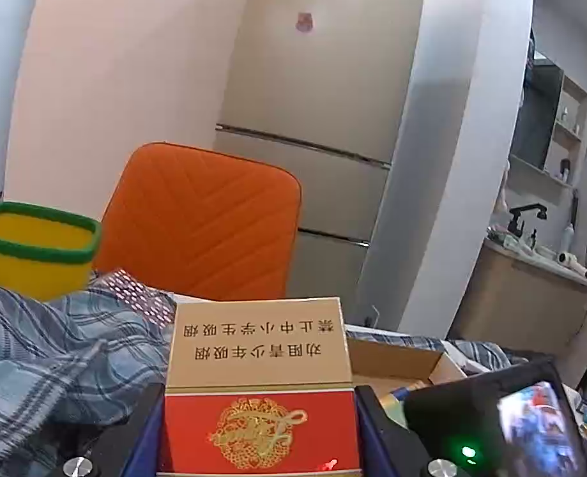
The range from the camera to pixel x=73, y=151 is 1.4 meters.
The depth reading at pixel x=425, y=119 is 1.5 meters.
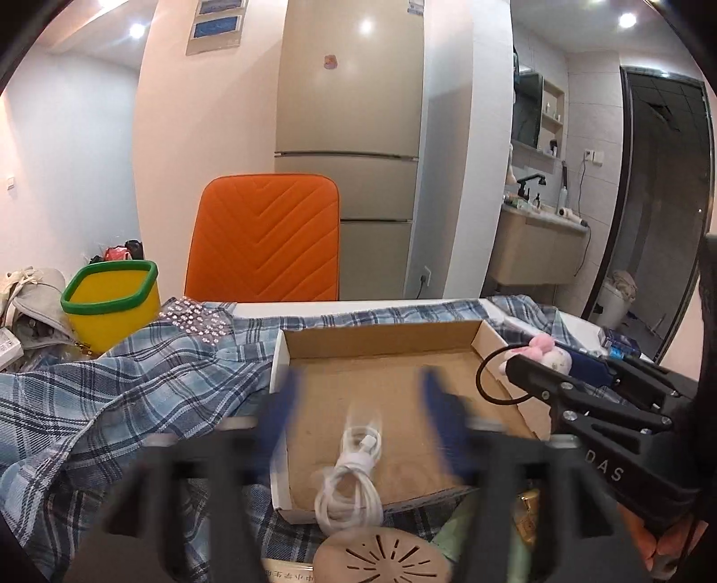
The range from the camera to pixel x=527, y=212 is 1.1 meters.
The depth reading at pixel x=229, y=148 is 1.2 meters.
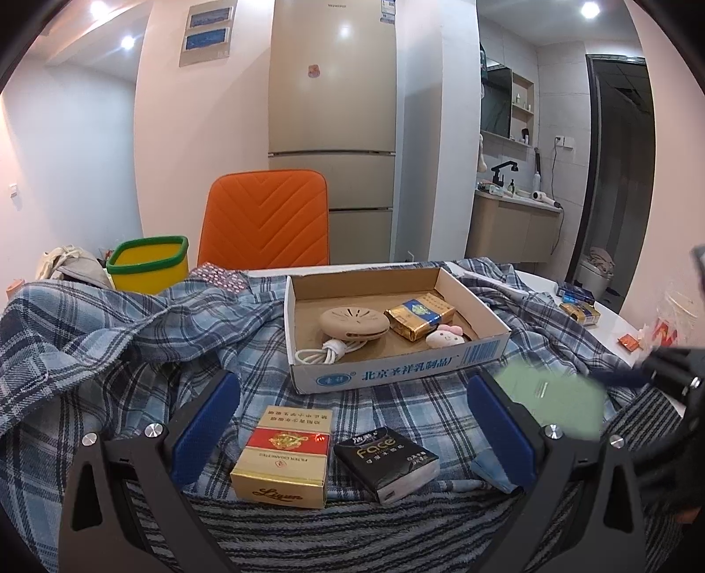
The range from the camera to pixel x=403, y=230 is 1.6 meters.
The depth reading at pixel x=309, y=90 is 0.8 meters.
